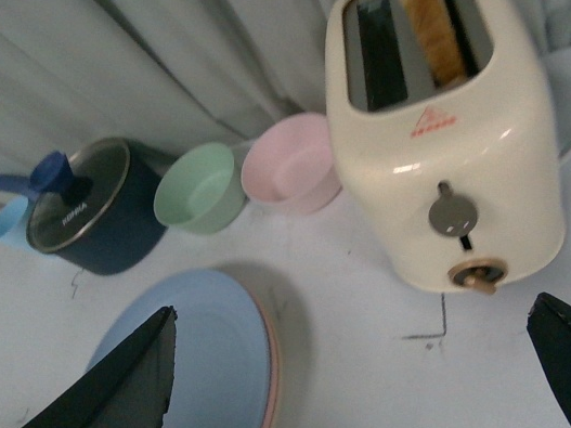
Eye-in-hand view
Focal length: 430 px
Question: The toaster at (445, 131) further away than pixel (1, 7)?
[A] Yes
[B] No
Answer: B

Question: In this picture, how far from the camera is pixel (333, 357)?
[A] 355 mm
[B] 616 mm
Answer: A

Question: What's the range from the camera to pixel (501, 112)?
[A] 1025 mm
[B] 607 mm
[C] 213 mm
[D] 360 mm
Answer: C

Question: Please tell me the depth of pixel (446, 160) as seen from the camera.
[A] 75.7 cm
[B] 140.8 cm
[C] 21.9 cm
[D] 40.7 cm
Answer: C

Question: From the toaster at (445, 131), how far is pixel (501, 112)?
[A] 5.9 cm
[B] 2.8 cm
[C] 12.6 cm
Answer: B

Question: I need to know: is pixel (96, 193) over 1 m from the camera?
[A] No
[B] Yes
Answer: A

